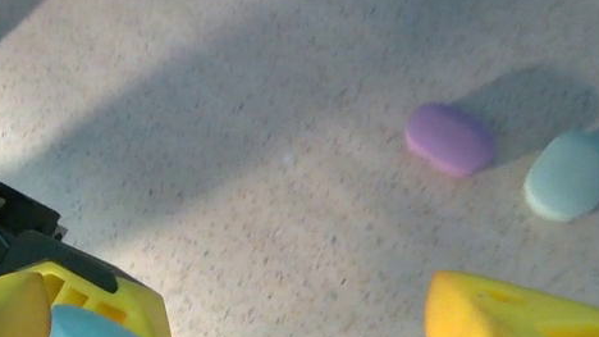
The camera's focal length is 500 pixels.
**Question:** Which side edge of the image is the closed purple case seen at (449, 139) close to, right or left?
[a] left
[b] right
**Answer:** b

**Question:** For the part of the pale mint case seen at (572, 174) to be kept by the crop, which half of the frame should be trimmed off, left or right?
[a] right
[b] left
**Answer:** b

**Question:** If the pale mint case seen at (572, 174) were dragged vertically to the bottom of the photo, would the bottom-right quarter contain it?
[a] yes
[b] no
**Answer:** a

